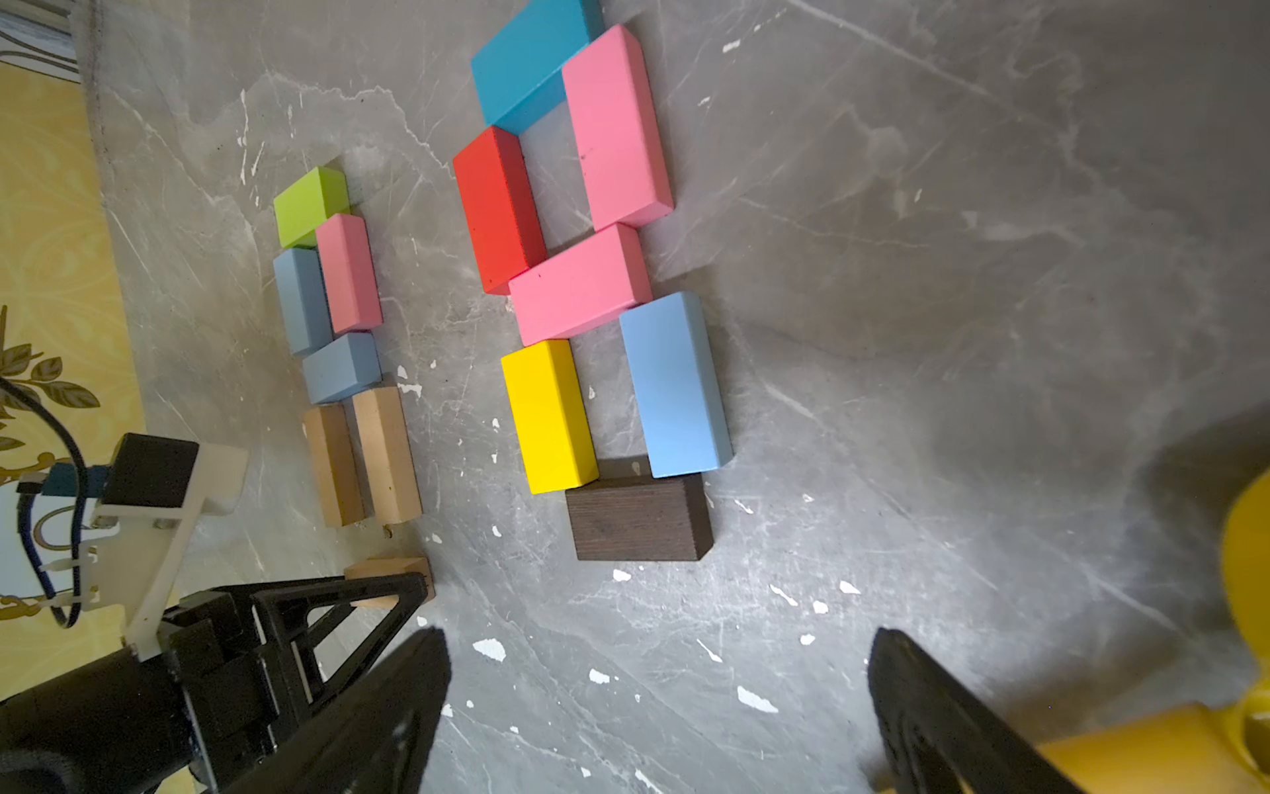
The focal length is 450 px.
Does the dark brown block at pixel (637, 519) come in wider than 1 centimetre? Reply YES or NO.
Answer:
YES
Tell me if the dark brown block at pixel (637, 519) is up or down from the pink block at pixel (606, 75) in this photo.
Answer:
Down
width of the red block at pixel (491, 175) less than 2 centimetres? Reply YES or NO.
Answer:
NO
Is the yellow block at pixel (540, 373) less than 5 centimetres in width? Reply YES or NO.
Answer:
YES
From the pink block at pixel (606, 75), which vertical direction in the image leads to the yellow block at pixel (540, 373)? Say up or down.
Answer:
Down
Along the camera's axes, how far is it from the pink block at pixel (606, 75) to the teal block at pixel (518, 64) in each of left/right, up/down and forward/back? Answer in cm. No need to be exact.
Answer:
Left: 4 centimetres; up: 2 centimetres; forward: 2 centimetres
